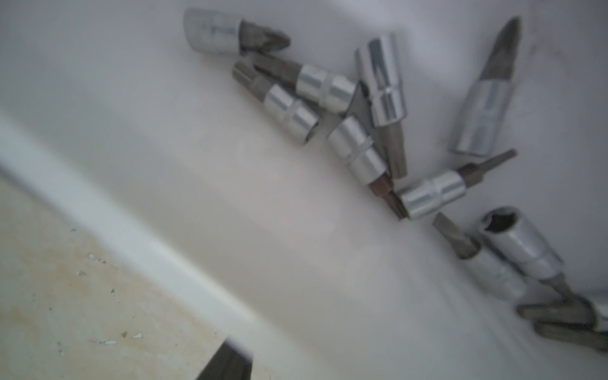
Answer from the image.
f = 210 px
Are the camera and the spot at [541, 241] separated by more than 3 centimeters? Yes.
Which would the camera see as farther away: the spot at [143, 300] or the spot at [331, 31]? The spot at [143, 300].
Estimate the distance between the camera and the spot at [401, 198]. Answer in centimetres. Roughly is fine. 8 centimeters.
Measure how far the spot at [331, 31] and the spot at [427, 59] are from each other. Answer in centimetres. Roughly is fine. 3 centimeters.
